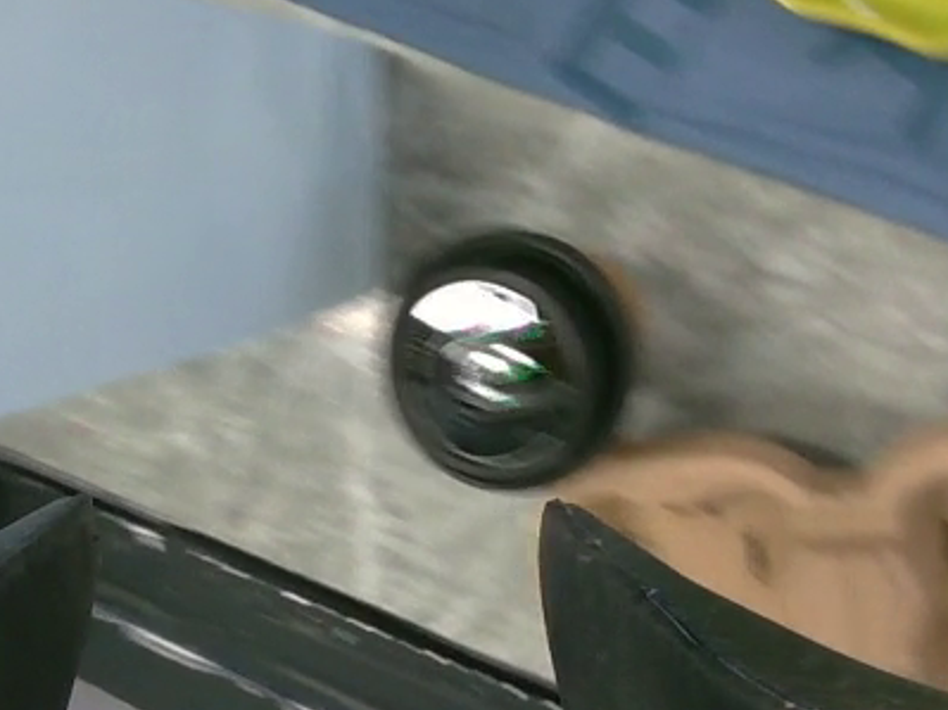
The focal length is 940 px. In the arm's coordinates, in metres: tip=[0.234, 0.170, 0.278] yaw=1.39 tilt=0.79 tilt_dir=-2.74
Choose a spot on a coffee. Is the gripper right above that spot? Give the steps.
Coffee: pixel (509, 362)
Going straight down, the gripper lands at: (587, 363)
Error right in the image ~ -0.025 m
Error up in the image ~ -0.002 m
Image right, in the arm's axes = (cos(yaw), sin(yaw)) = (cos(1.39), sin(1.39)) = (0.180, 0.984)
Image up, in the arm's axes = (-sin(yaw), cos(yaw)) = (-0.984, 0.180)
Move = error right * image right + error up * image up = -0.025 * (0.180, 0.984) + (-0.002) * (-0.984, 0.180) = (-0.003, -0.025) m
New position = tip + move = (0.234, 0.170) + (-0.003, -0.025) = (0.231, 0.145) m
Length of the move = sqrt((-0.003)**2 + (-0.025)**2) = 0.025 m
Lined up (within 0.02 m)? 0.025 >= 0.02, so no
